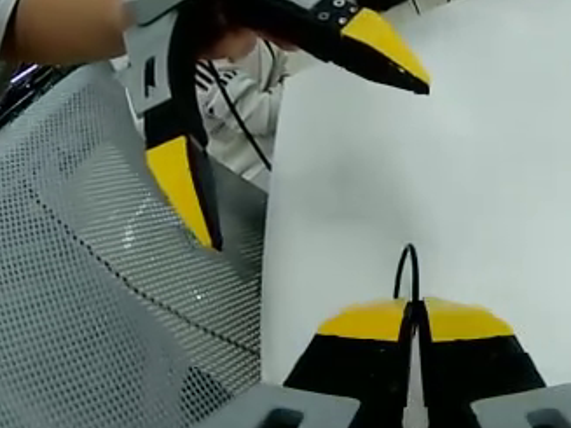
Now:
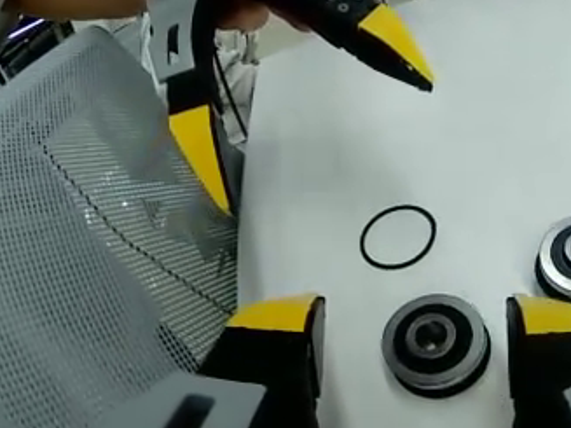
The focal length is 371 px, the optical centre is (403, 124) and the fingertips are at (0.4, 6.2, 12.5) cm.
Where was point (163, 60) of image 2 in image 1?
[141, 94]
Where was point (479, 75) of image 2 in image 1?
[508, 79]
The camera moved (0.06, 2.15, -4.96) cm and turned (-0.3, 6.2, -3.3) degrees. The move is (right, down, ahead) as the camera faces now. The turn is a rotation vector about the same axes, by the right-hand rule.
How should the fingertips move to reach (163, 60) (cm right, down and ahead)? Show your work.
In image 1: (141, 94)
Lens distortion: too large to triangulate
Depth by eye ~ 14.9 cm
Right of the camera ~ -11.6 cm
Down from the camera ~ -3.1 cm
Offset = (right, down, depth) - fingertips = (-11.6, -3.1, 14.9) - (0.4, 6.2, 12.5) = (-12.0, -9.3, 2.4) cm
Between the fingers? no
